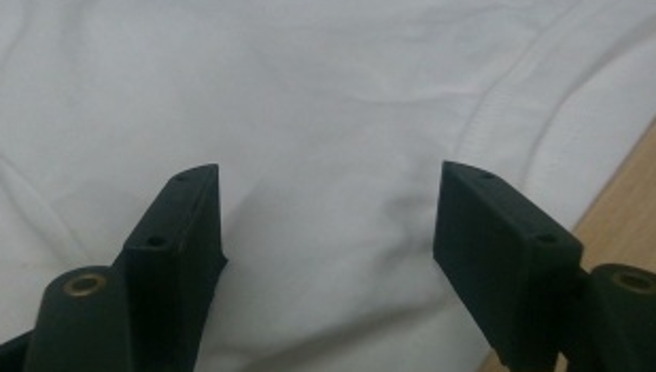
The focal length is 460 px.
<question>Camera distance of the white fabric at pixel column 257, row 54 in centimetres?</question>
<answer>Somewhere near 14.9 centimetres.</answer>
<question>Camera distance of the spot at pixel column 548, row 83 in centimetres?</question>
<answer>Somewhere near 14.4 centimetres.</answer>
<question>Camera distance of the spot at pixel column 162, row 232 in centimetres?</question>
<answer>Somewhere near 7.0 centimetres.</answer>
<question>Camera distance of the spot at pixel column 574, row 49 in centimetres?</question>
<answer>Somewhere near 15.0 centimetres.</answer>
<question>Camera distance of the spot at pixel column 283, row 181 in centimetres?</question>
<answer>Somewhere near 12.9 centimetres.</answer>
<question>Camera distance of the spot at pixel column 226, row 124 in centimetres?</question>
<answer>Somewhere near 13.7 centimetres.</answer>
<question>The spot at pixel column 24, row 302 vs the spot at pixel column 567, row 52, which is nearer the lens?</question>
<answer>The spot at pixel column 24, row 302 is closer to the camera.</answer>
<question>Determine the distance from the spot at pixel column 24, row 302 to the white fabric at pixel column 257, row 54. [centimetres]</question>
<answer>Estimated: 9.9 centimetres.</answer>
